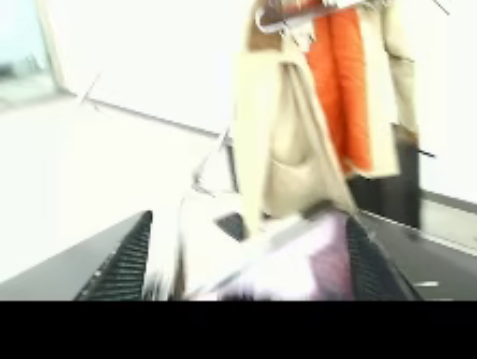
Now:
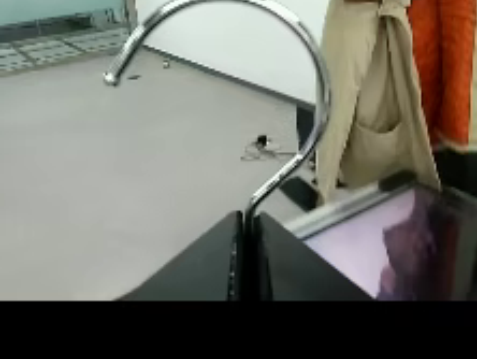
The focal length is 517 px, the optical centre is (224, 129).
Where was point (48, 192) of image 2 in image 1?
out of view
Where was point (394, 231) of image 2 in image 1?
[318, 255]
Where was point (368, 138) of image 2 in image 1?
[285, 172]
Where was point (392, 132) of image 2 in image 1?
[305, 165]
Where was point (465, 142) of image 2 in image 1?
[371, 169]
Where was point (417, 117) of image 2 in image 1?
[326, 150]
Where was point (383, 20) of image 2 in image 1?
[285, 66]
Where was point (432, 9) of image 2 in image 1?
[329, 52]
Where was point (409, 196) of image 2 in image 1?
[328, 223]
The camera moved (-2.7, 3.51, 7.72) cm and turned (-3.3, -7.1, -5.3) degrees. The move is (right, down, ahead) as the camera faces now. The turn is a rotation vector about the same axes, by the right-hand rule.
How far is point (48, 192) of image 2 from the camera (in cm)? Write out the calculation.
Match in image 1: out of view, so can't triangulate
Depth ≈ 224.6 cm
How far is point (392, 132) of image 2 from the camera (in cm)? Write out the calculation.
Match in image 1: (305, 165)
Lens distortion: small
With the camera's turn undone = (305, 165) rotated by (3.3, 7.1, 5.3) degrees = (369, 146)
Shift in x = 369 − 392 = -23 px
Pixels from centre = 369 − 224 = 145 px
Depth = (focal length × move right − pixels from centre × move ahead) / shift = (517 × (-2.7) − 145 × 7.72) / (-23) = (-1395.9 − 1119.4) / (-23) = -2515.3 / (-23) = 109.4 cm
